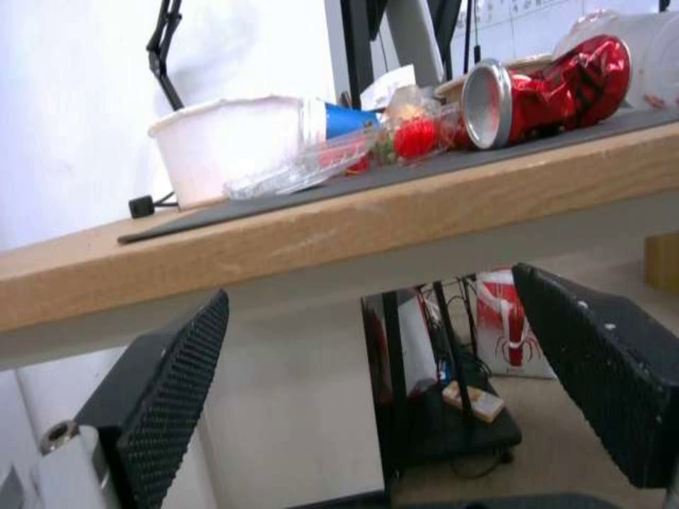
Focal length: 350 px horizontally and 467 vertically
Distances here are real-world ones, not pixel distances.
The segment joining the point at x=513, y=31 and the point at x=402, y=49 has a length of one hundred fifty-one centimetres.
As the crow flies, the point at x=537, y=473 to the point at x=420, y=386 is thirty-nine centimetres.
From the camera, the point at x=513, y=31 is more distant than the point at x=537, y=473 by one hundred forty-three centimetres.
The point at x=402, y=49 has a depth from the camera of one hundred forty-four centimetres.
